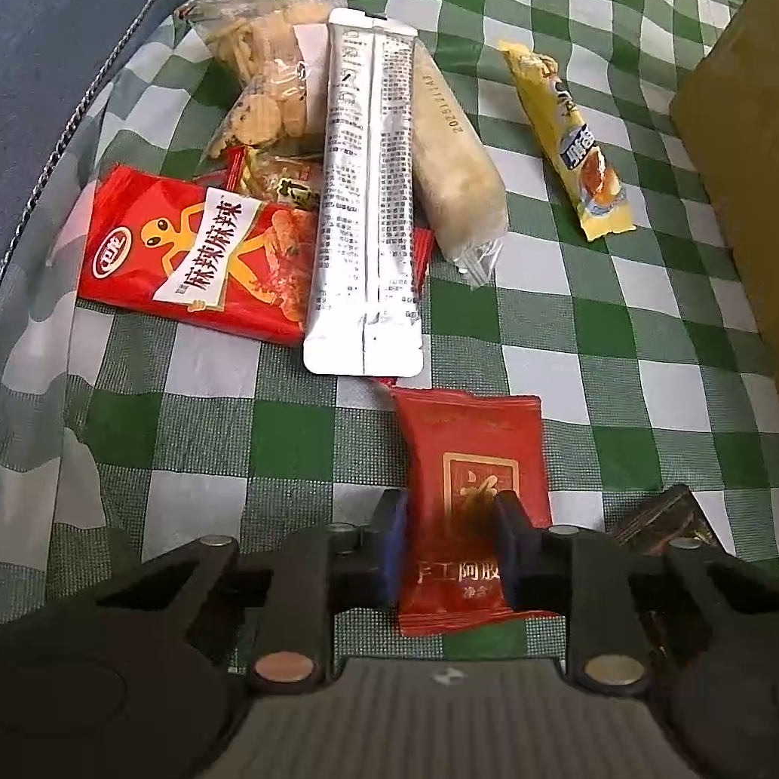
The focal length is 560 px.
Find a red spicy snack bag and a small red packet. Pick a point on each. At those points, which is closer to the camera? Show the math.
Red spicy snack bag: pixel (188, 249), depth ≈ 19.1 cm
Small red packet: pixel (469, 452), depth ≈ 16.7 cm
Comparison: 16.7 < 19.1
Closer: small red packet
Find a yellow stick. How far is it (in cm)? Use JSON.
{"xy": [573, 151], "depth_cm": 26.1}
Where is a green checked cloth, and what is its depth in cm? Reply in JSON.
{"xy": [620, 346], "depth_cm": 23.7}
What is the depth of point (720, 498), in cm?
21.5
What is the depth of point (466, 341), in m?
0.217
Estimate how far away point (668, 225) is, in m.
0.294
